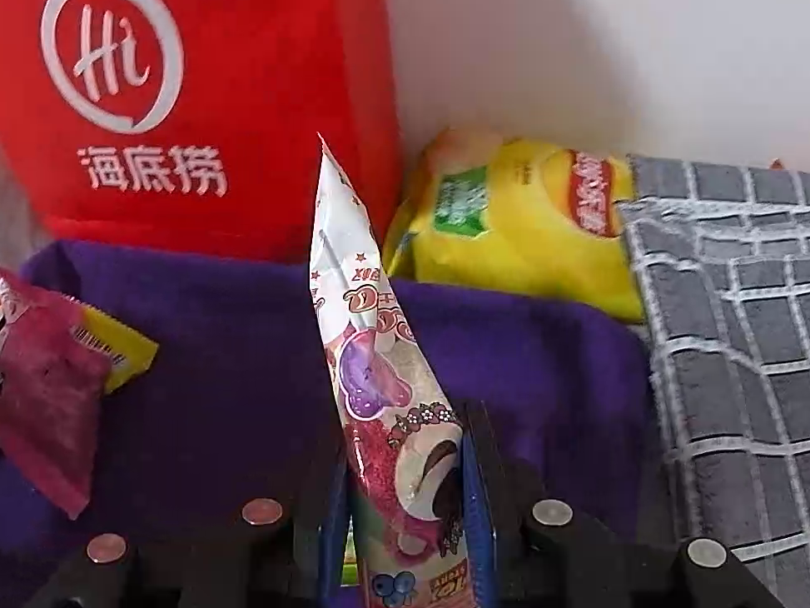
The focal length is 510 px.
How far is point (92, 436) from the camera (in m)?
0.210
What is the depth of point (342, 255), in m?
0.122
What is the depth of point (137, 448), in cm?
21.9
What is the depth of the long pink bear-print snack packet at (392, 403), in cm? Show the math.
Real size ≈ 2.2 cm
Endpoints: (338, 412), (445, 396)
Apparent size = √((445 − 338)² + (412 − 396)²) = 108 px
Distance from the camera = focal length × real size ÷ apparent size = 510 × 2.2 ÷ 108 = 10.4 cm
